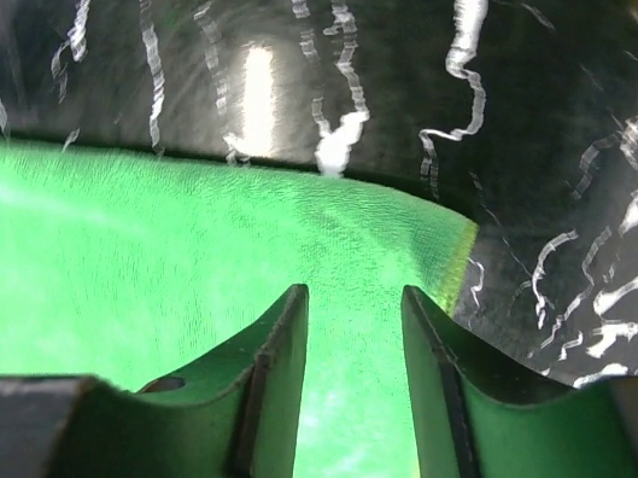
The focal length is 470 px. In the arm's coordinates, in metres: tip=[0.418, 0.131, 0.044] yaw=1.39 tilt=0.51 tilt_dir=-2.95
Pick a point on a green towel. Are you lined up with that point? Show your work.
Green towel: pixel (117, 263)
Where the gripper would land: (371, 252)
Error right in the picture ≈ -0.104 m
Error up in the picture ≈ -0.010 m
Picture right, in the arm's axes = (cos(yaw), sin(yaw)) = (cos(1.39), sin(1.39)) = (0.180, 0.984)
Picture up, in the arm's axes = (-sin(yaw), cos(yaw)) = (-0.984, 0.180)
Move = error right · picture right + error up · picture up = -0.104 · (0.180, 0.984) + (-0.010) · (-0.984, 0.180) = (-0.009, -0.104) m
Target = tip + move = (0.418, 0.131) + (-0.009, -0.104) = (0.409, 0.027) m
Distance to move = √((-0.009)² + (-0.104)²) = 0.104 m
Lined up (within 0.02 m)? 0.104 ≥ 0.02, so no
